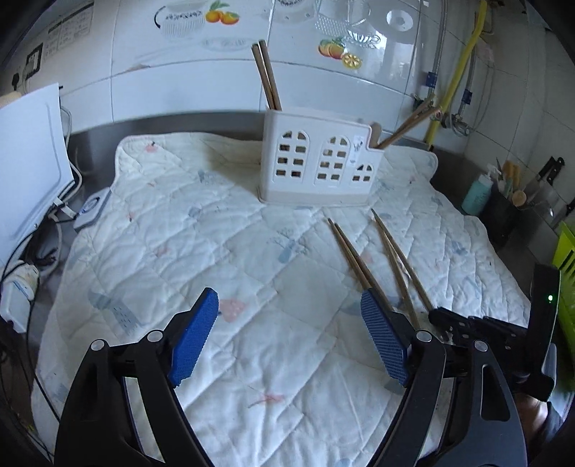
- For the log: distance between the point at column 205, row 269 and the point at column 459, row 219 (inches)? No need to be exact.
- I'd say 20 inches.
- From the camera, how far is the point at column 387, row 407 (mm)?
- Somewhere near 132 millimetres.
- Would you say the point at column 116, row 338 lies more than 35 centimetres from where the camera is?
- No.
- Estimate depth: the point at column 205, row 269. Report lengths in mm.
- I'd say 226 millimetres.
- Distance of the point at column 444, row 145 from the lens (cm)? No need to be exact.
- The point at column 444, row 145 sits about 51 centimetres away.
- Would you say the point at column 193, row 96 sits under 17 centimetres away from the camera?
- No.
